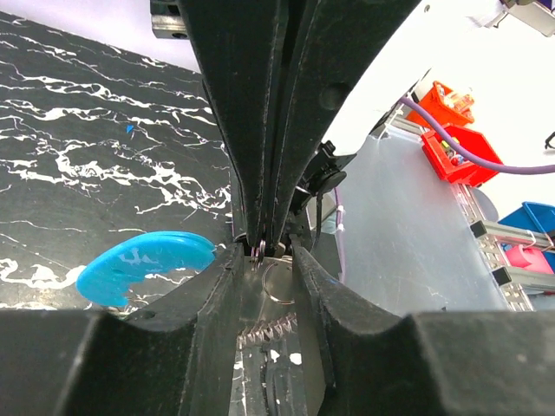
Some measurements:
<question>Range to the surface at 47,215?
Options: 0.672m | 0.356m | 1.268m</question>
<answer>0.356m</answer>
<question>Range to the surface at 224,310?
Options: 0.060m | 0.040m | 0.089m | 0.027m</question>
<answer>0.089m</answer>
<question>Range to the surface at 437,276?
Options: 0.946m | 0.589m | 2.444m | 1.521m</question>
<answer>0.589m</answer>
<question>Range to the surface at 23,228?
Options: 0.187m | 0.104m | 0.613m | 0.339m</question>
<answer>0.339m</answer>
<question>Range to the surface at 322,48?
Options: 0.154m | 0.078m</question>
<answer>0.078m</answer>
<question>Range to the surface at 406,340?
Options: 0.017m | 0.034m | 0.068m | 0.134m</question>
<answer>0.034m</answer>
